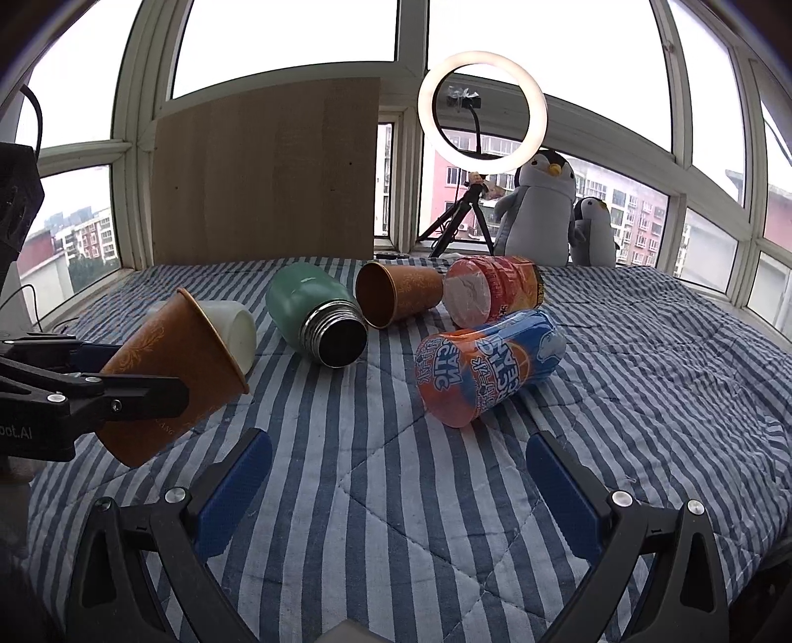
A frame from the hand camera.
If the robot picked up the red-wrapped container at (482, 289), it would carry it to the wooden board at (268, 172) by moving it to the left in the frame.
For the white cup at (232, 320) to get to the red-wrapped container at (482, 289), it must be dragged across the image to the right.
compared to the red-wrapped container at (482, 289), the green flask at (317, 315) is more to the left in this shot.
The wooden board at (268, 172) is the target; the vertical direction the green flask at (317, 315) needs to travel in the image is up.
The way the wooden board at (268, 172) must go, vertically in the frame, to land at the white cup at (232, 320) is down.
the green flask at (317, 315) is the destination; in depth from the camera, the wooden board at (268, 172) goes closer
